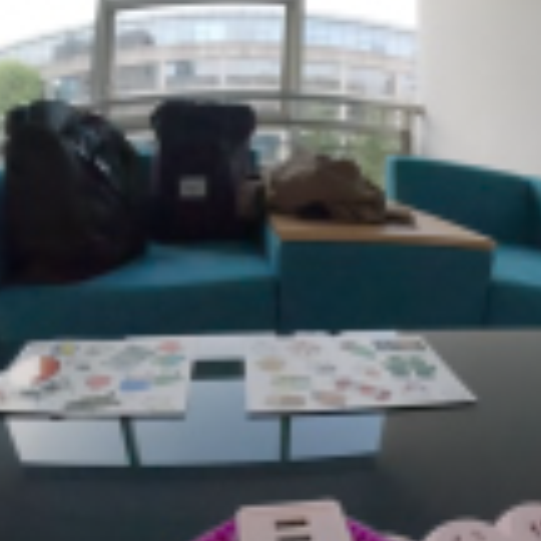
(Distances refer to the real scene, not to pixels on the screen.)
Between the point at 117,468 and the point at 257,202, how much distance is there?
835 mm

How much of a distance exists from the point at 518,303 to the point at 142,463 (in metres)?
0.895

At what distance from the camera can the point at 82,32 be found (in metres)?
2.590

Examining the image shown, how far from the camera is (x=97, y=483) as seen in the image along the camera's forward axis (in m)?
0.253

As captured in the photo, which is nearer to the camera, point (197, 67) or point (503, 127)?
point (503, 127)

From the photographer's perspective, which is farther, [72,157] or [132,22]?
[132,22]

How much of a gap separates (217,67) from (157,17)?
61.8 cm

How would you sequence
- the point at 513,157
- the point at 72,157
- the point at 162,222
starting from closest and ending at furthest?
1. the point at 72,157
2. the point at 162,222
3. the point at 513,157

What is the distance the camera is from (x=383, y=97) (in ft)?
9.331

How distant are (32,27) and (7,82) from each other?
466 millimetres

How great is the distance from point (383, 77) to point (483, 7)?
3.490 feet

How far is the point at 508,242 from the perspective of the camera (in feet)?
4.792

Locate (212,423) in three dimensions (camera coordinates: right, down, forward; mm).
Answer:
(-46, 119, 328)

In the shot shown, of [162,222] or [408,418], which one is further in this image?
[162,222]

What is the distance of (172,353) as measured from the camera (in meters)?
0.450

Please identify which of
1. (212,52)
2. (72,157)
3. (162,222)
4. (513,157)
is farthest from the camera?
(212,52)

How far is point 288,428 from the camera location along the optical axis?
1.062ft

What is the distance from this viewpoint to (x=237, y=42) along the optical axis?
9.009 ft

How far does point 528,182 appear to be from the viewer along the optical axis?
150.2cm

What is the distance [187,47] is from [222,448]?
3.021 m

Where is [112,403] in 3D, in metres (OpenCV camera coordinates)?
(-0.139, 0.111, 0.352)

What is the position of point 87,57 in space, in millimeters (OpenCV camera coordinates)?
(-1277, -1581, 2649)

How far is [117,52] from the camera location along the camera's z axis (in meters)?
2.694
